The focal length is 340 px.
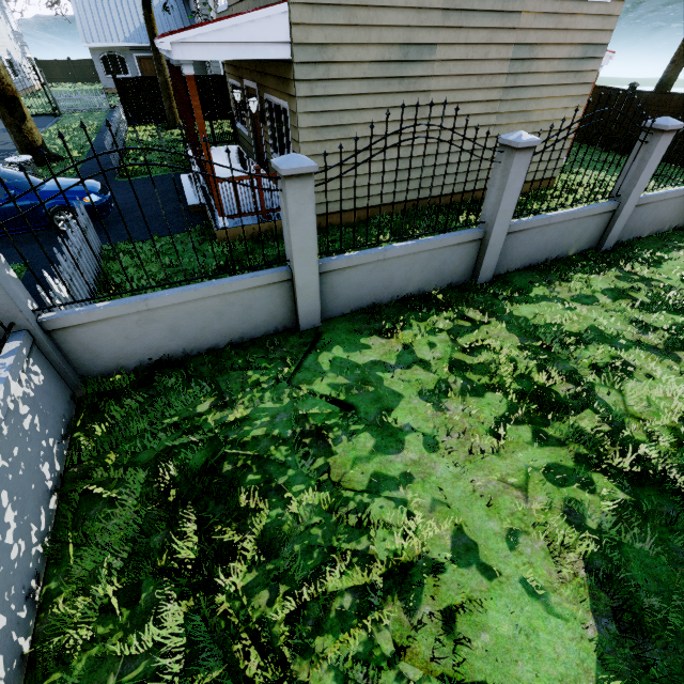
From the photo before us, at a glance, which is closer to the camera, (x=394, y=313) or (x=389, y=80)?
(x=394, y=313)

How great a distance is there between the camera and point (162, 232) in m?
8.16

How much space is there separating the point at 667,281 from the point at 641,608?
6.18m

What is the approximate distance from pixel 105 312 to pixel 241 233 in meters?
3.98

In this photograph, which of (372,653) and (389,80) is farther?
(389,80)

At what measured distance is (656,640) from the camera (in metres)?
2.53

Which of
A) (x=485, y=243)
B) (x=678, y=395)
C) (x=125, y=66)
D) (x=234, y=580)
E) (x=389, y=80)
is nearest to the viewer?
(x=234, y=580)

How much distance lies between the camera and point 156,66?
53.4 ft

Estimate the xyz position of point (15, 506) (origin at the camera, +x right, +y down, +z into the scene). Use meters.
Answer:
(-2.74, 1.38, 2.87)

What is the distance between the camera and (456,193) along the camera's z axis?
30.3 feet

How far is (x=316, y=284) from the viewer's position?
192 inches

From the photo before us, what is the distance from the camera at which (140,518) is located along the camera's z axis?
10.6ft

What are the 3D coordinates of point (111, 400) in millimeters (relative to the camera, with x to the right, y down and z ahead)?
(-2825, 715, 4195)

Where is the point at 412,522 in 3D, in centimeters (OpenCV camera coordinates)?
(64, 164, 311)

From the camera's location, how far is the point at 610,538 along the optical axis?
10.0 ft

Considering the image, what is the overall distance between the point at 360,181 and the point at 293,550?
7.45 metres

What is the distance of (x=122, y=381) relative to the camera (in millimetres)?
4539

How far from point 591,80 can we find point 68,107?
96.7ft

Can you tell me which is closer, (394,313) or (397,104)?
(394,313)

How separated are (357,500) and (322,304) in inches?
115

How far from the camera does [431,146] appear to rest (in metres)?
8.09

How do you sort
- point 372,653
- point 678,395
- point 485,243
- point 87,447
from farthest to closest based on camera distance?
point 485,243
point 678,395
point 87,447
point 372,653

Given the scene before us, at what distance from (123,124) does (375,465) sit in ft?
68.1
